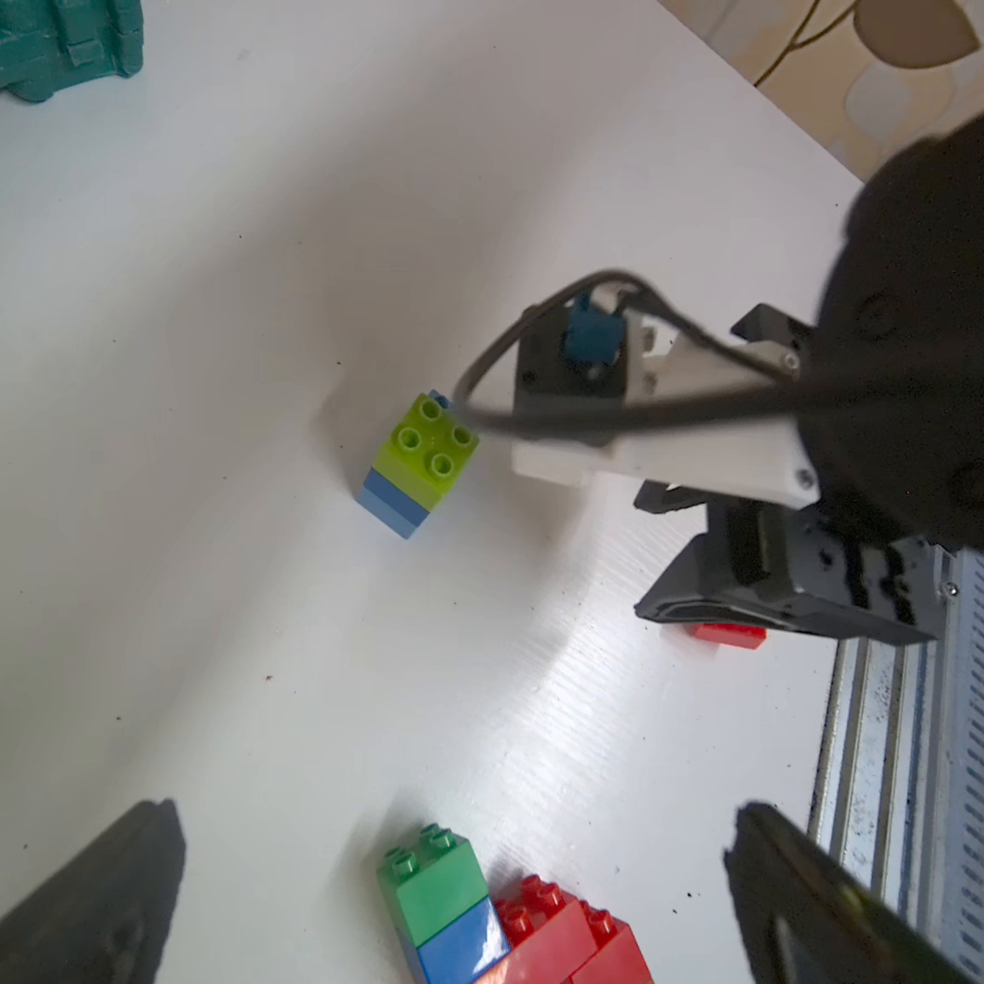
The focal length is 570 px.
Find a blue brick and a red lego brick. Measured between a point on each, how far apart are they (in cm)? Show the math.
Blue brick: pixel (466, 948), depth ≈ 20.2 cm
Red lego brick: pixel (614, 973), depth ≈ 21.8 cm
Gap across the image ≈ 6.0 cm
Depth gap = 21.8 − 20.2 = 1.6 cm
Straight-line distance = √(gap across the image² + depth gap²) = √(6.0² + 1.6²) = 6.2 cm
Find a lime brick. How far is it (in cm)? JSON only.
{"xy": [432, 881], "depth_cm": 20.5}
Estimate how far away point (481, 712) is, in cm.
26.2
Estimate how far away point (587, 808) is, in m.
0.265
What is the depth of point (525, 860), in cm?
24.8
